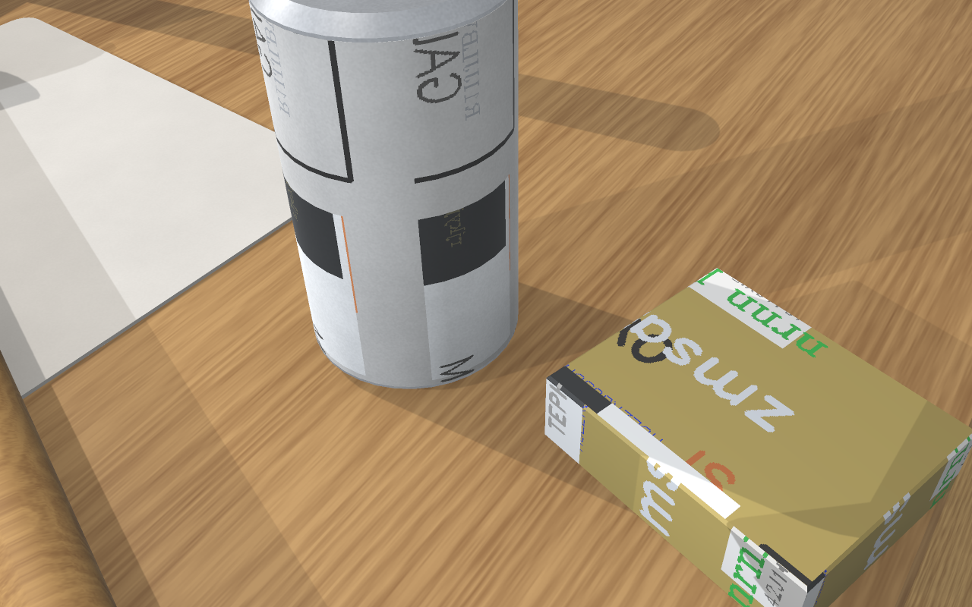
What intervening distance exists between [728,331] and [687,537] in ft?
0.204

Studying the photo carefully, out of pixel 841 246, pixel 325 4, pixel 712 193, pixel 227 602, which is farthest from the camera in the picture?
pixel 712 193

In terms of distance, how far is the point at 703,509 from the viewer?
233mm

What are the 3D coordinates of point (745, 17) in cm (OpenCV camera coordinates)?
(12.6, -13.9, 47.1)

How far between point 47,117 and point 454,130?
257 millimetres

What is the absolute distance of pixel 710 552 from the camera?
0.785 ft

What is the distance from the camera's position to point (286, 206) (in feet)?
1.194

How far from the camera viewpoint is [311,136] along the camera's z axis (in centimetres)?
23.7

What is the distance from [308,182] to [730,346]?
0.405 feet

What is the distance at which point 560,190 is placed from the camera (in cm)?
37.0

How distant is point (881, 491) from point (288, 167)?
16.9cm

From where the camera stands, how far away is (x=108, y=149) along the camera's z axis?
396mm

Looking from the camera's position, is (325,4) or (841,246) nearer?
(325,4)

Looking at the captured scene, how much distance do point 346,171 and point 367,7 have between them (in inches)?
1.64

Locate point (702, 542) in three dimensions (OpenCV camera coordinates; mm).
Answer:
(53, 59, 240)

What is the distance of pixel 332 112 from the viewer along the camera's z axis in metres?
0.229

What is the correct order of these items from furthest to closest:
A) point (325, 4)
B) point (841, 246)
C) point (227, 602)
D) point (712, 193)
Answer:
point (712, 193) > point (841, 246) > point (227, 602) > point (325, 4)

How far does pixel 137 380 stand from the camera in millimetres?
302

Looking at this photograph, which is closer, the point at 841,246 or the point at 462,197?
the point at 462,197

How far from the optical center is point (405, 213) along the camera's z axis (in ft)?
0.809

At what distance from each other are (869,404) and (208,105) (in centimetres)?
29.8

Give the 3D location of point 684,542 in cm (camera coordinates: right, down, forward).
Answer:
(5.0, 6.1, 24.7)
